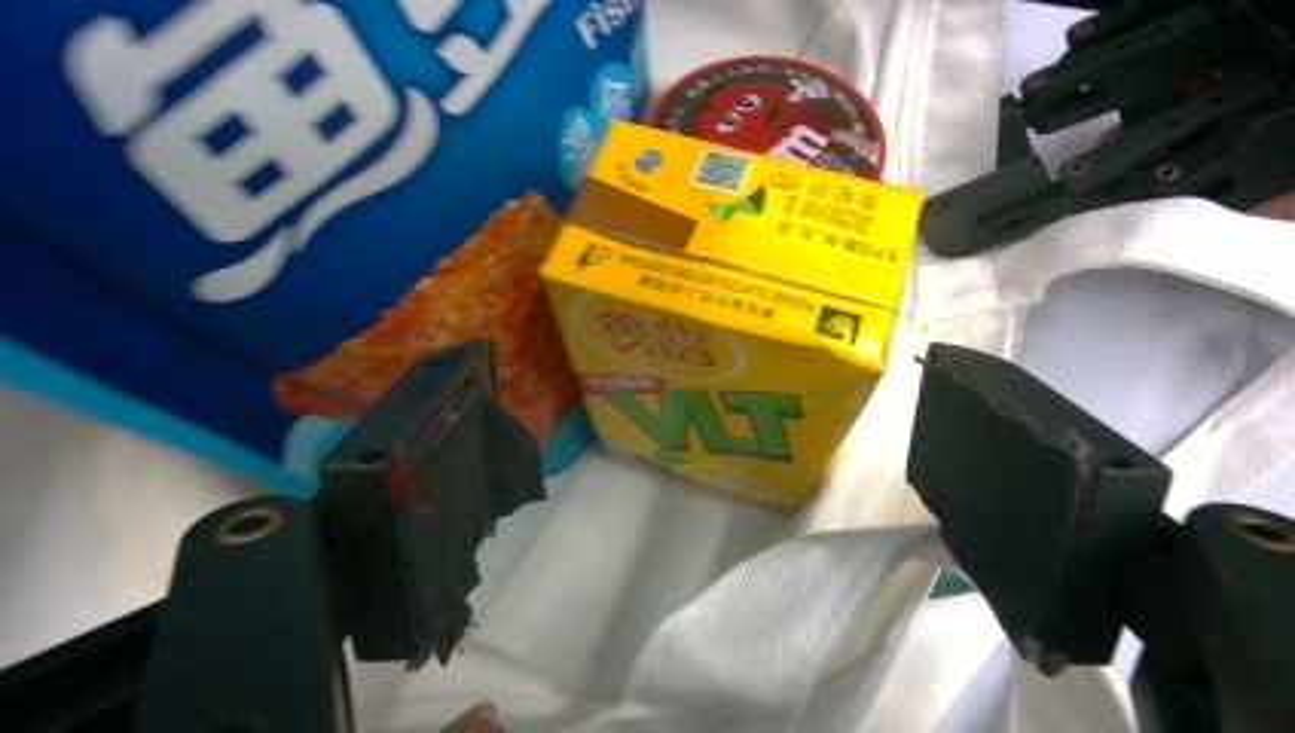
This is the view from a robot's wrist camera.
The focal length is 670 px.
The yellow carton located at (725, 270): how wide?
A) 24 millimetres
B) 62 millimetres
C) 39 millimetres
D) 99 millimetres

B)

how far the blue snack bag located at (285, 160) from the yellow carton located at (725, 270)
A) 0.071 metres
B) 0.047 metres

A)

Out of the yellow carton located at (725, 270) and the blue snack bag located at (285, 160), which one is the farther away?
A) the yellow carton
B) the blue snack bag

A)

